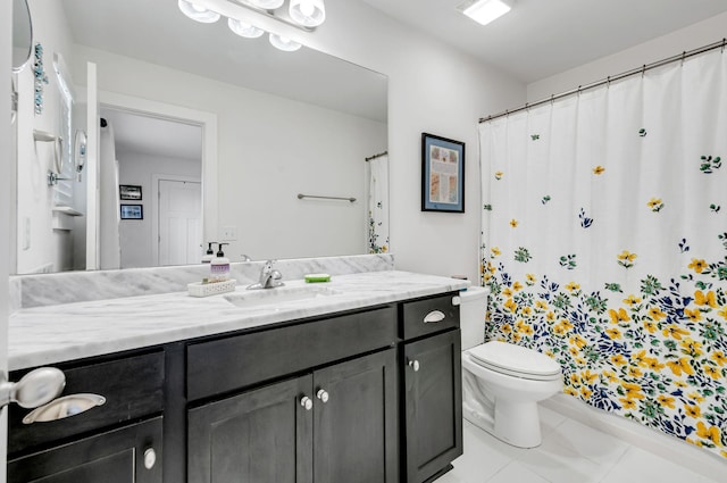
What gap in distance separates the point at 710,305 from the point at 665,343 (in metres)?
0.27

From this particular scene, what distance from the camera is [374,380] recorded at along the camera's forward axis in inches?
47.8

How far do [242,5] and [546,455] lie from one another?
8.67ft

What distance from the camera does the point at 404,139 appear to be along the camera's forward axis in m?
2.06

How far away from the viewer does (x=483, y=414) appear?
1.99 metres

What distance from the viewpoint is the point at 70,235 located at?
46.9 inches

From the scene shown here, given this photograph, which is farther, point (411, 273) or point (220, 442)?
point (411, 273)

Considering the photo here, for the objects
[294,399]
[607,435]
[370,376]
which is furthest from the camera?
[607,435]

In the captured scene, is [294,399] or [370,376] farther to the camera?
[370,376]

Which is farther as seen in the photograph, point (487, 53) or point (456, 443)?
point (487, 53)

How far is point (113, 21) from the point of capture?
4.05ft

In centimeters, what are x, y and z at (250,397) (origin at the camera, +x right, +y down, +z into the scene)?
(-32, 44, 93)

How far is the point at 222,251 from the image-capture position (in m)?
1.42

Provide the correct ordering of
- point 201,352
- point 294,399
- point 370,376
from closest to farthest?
point 201,352 → point 294,399 → point 370,376

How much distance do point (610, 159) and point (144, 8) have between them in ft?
7.70

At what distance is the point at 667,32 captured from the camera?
84.2 inches

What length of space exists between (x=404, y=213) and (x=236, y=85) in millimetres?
1147

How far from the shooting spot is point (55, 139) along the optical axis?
112cm

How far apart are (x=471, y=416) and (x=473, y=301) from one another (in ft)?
2.29

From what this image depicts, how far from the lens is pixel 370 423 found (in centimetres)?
120

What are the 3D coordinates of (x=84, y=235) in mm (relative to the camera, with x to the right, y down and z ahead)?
(-1024, -21, 1210)

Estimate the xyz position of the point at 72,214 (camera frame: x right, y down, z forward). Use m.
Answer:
(-1.05, -0.10, 1.19)

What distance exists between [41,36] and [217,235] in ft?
2.80
